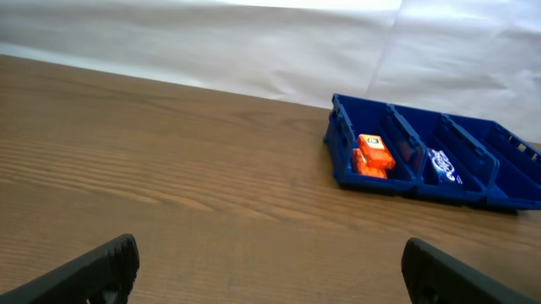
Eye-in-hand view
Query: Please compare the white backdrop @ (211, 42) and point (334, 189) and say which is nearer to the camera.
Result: point (334, 189)
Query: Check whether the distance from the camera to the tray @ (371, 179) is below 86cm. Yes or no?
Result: yes
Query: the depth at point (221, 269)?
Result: approximately 25.6cm
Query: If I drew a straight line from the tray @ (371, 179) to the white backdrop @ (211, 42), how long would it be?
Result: approximately 40.0cm
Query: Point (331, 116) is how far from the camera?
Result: approximately 45.7cm
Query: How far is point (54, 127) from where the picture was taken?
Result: approximately 39.7cm
